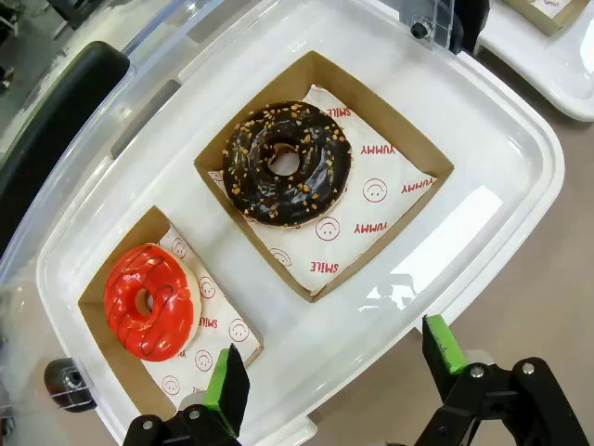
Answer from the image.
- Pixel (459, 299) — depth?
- 199 millimetres
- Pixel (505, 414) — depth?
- 78 millimetres
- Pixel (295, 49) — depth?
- 268 millimetres
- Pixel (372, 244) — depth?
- 233 millimetres
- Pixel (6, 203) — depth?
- 72 millimetres
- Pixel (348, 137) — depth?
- 247 millimetres
